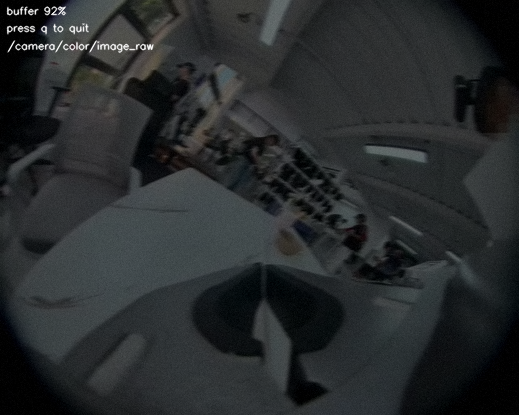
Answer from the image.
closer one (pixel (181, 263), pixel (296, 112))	Pixel (181, 263)
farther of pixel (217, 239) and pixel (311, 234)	Pixel (311, 234)
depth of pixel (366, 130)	1.68 m
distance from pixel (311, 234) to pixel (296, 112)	3.04 m
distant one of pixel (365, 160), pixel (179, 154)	Pixel (365, 160)
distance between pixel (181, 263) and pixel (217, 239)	0.11 m
